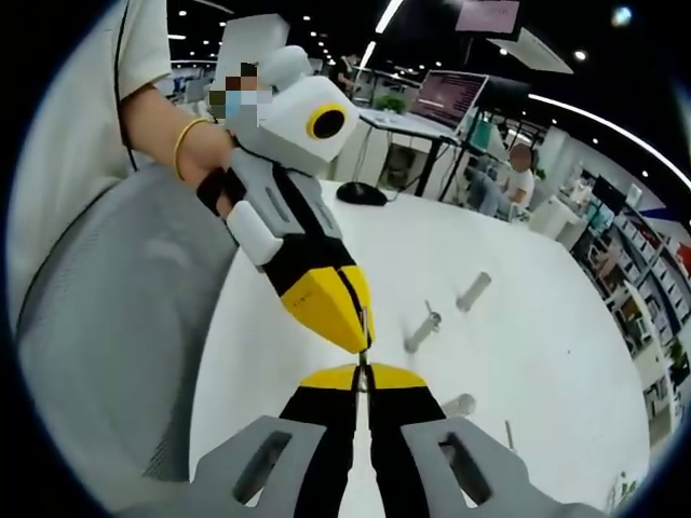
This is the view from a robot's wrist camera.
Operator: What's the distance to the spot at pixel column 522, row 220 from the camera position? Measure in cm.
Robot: Maybe 180.3cm.
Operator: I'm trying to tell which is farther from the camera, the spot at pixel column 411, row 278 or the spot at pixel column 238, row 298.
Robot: The spot at pixel column 411, row 278, by depth.
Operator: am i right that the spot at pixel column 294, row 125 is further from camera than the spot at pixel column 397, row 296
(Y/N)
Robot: N.
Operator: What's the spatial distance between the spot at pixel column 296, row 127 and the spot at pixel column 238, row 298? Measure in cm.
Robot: I'd say 20.2cm.
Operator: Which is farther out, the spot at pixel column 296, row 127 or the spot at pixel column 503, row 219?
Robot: The spot at pixel column 503, row 219 is the more distant one.
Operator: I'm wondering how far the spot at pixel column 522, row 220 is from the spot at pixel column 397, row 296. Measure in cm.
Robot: 222.9cm or so.
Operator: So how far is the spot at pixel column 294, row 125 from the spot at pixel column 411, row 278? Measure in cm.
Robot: My estimate is 27.0cm.
